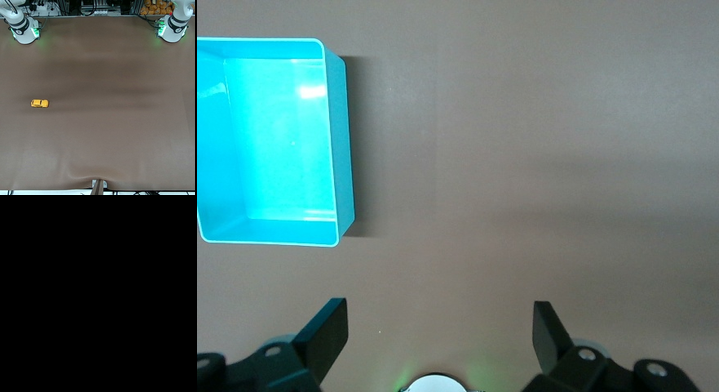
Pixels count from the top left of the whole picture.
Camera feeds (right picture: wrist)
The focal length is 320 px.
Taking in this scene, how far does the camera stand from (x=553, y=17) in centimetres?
52.6

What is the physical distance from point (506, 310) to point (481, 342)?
93 millimetres

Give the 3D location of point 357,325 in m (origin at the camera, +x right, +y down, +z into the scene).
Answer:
(-0.221, 0.270, 0.674)

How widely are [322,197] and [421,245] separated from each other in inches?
8.39

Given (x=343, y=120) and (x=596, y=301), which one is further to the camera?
(x=596, y=301)

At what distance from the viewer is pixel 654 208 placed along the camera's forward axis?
0.592 metres

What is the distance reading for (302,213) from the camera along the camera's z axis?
62.4 cm

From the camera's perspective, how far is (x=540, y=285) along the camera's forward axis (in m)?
0.636

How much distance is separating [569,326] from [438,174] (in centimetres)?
41.4

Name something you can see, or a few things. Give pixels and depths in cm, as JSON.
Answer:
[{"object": "bin", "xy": [338, 138], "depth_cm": 53.6}]

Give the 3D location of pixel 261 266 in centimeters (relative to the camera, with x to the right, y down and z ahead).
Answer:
(-41.3, 13.8, 65.1)

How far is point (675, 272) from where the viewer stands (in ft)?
2.030

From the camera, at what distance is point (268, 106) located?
0.581m

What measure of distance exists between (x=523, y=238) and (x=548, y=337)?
0.501 meters

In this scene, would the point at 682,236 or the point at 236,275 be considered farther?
the point at 236,275

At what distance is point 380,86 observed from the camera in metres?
0.563

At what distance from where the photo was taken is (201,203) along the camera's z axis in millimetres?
538

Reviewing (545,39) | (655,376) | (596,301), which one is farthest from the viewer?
(596,301)
